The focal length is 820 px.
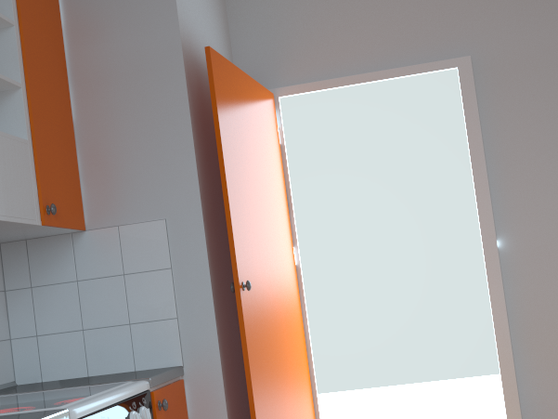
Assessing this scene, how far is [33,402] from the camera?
235 centimetres

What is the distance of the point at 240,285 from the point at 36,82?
3.33 feet

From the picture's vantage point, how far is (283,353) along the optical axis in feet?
11.3

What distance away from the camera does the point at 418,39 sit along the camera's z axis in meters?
3.89

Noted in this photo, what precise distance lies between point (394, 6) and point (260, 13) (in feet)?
2.11

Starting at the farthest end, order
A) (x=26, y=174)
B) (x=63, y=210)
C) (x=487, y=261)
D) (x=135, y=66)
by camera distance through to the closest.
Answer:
(x=487, y=261) > (x=135, y=66) > (x=63, y=210) > (x=26, y=174)

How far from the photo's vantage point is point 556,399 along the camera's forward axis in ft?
12.0

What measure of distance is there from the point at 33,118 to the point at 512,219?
7.03 feet

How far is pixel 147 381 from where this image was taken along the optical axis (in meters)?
2.66

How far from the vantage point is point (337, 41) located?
3966 mm

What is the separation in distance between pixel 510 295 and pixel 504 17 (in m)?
1.29

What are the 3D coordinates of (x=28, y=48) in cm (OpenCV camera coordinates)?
(-86, -55, 289)

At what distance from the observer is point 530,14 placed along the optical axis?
12.5 ft

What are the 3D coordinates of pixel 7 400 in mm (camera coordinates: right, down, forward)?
(-832, 588, 2521)

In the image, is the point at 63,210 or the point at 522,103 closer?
the point at 63,210

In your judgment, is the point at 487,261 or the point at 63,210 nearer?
the point at 63,210

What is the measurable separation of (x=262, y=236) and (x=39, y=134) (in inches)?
39.0

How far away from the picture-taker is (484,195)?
12.3 feet

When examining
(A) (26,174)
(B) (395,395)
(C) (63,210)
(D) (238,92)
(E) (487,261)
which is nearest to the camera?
(A) (26,174)

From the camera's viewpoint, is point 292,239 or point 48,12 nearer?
point 48,12

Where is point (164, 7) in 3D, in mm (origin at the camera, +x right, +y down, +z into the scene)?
(-430, -757, 3155)

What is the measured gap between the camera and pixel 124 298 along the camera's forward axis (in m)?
3.09

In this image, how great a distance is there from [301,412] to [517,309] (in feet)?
3.58
